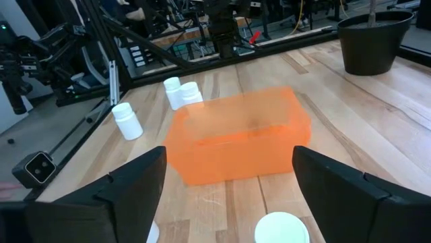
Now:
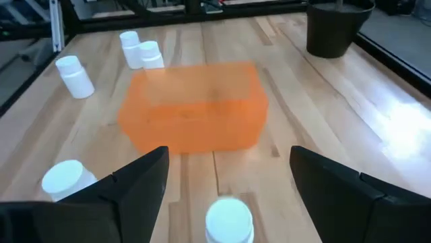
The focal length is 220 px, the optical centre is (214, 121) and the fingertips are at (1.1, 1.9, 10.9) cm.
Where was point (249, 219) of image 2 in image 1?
[304, 231]
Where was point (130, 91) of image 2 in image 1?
[173, 124]
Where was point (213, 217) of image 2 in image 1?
[261, 230]
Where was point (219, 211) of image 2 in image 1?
[268, 224]
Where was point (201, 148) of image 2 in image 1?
[246, 173]
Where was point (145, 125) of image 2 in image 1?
[188, 155]
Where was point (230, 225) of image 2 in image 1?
[282, 237]
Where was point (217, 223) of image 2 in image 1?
[266, 236]
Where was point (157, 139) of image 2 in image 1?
[202, 168]
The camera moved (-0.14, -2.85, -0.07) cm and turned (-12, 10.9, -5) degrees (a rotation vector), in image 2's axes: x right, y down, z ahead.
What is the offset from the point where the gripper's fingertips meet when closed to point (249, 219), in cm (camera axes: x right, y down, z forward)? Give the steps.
In image 1: (304, 231)
Lens distortion: small
Corrected for the turn = (304, 231) rotated by (12, -10.9, 5) degrees = (247, 179)
Parallax in y = 179 - 219 = -40 px
Pixels from centre = 179 - 121 = 58 px
Depth = (focal length * move down - pixels from centre * move ahead) / parallax = (220 * (-2.85) - 58 * (-0.07)) / (-40) = (-627 - (-4.06)) / (-40) = -622.94 / (-40) = 15.6 cm
Right of the camera = (x - centre x) * depth / focal length = (249 - 214) * 15.6 / 220 = 2.5 cm
Down from the camera = (y - centre y) * depth / focal length = (219 - 121) * 15.6 / 220 = 6.9 cm
Offset = (right, down, depth) - fingertips = (2.5, 6.9, 15.6) - (1.1, 1.9, 10.9) = (1.4, 5.0, 4.7) cm
Between the fingers? no
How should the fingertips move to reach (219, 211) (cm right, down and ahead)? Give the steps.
In image 1: (268, 224)
Lens distortion: small
Corrected for the turn = (268, 224) rotated by (12, -10.9, 5) degrees = (216, 173)
Parallax in y = 173 - 211 = -38 px
Pixels from centre = 173 - 121 = 52 px
Depth = (focal length * move down - pixels from centre * move ahead) / parallax = (220 * (-2.85) - 52 * (-0.07)) / (-38) = (-627 - (-3.64)) / (-38) = -623.36 / (-38) = 16.4 cm
Right of the camera = (x - centre x) * depth / focal length = (219 - 214) * 16.4 / 220 = 0.4 cm
Down from the camera = (y - centre y) * depth / focal length = (211 - 121) * 16.4 / 220 = 6.7 cm
Offset = (right, down, depth) - fingertips = (0.4, 6.7, 16.4) - (1.1, 1.9, 10.9) = (-0.7, 4.8, 5.5) cm
Between the fingers? no
